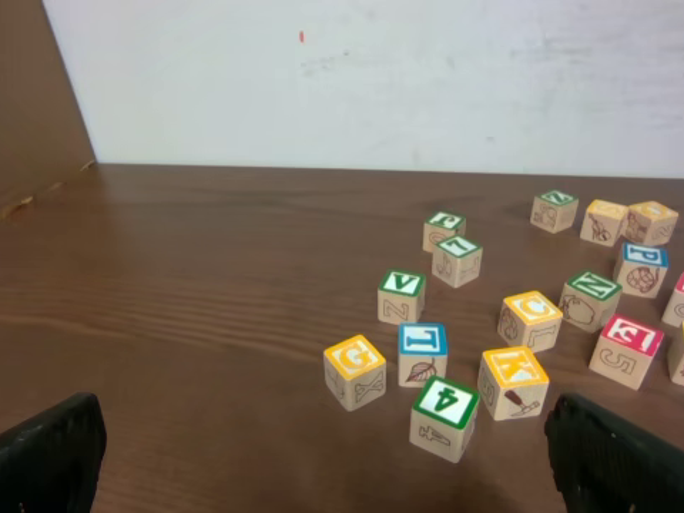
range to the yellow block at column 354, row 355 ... 294 mm
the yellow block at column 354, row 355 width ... 29 mm
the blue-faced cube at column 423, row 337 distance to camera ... 303 mm
